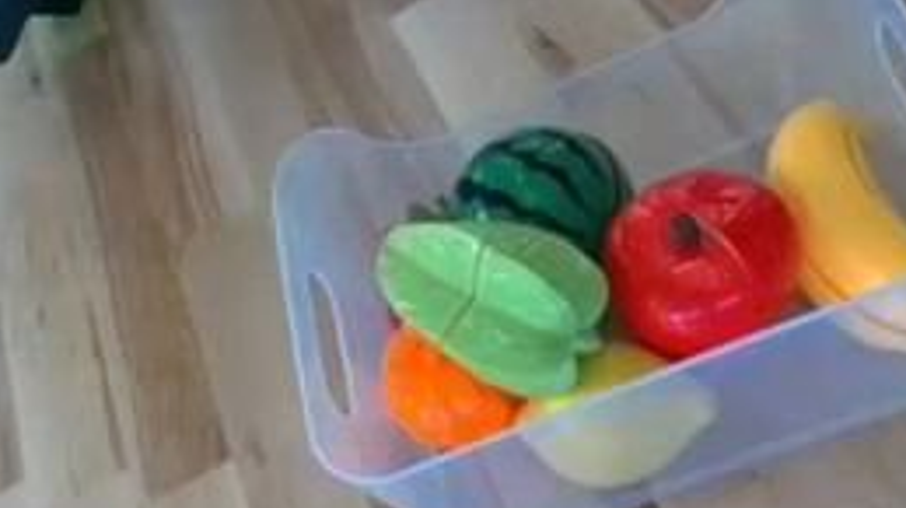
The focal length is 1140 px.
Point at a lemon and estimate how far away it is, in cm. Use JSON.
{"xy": [603, 415], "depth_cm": 29.5}
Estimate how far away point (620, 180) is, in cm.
35.9
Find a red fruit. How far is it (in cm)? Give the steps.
Pixel: (701, 257)
Opposite edges: (611, 276), (794, 246)
Size in the image = sqrt((794 - 611)**2 + (276 - 246)**2) = 185 px
Physical size ~ 5.3 cm
Distance = focal length * physical size / size in the image = 1140 * 5.3 / 185 = 32.7 cm
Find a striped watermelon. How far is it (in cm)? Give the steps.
Pixel: (543, 183)
Opposite edges: (471, 159), (618, 207)
Size in the image = sqrt((618 - 471)**2 + (207 - 159)**2) = 155 px
Physical size ~ 4.9 cm
Distance = focal length * physical size / size in the image = 1140 * 4.9 / 155 = 36.0 cm
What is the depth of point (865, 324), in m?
0.28
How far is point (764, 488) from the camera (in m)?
0.34
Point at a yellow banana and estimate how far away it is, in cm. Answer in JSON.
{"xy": [858, 211], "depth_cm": 32.7}
